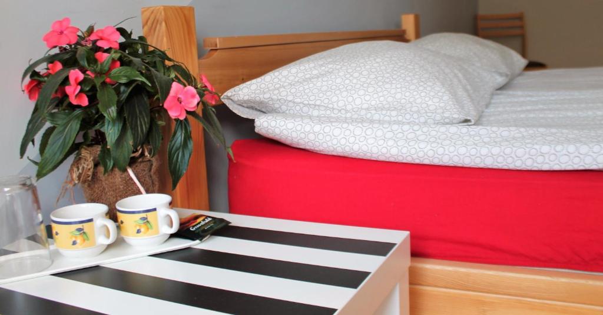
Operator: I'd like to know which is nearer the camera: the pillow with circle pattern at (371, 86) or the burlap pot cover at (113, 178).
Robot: the burlap pot cover
